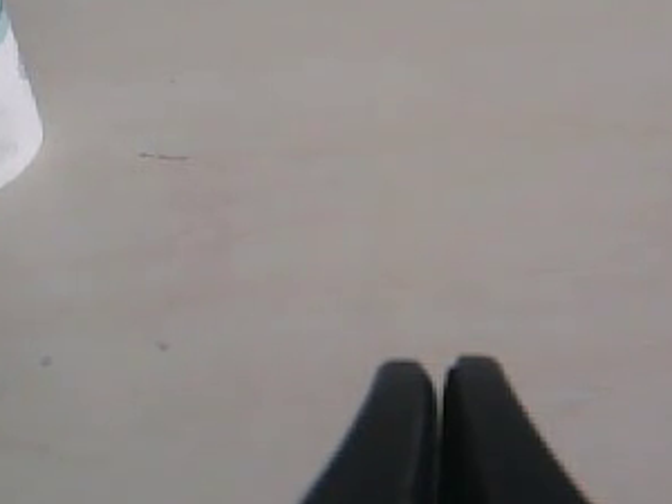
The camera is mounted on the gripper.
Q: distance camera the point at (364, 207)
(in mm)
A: 445
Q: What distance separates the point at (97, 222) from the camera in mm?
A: 462
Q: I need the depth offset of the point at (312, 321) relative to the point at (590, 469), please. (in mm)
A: 68
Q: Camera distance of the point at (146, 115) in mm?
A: 523
